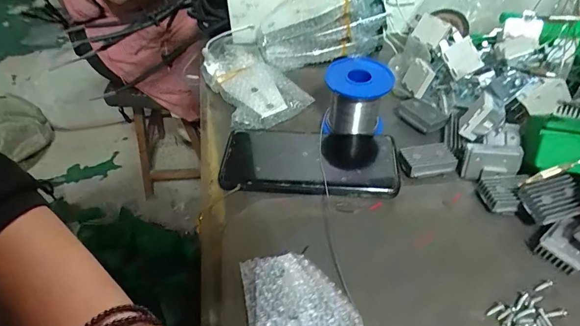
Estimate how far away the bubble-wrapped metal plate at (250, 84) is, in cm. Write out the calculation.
Endpoints: (211, 38), (282, 122)
Real span ~ 12.5 cm
Span in the image = sqrt((282 - 211)**2 + (122 - 38)**2) = 110 px
Focal length ~ 370 px
Distance from the camera = focal length * real span / span in the image = 370 * 12.5 / 110 = 42.0 cm
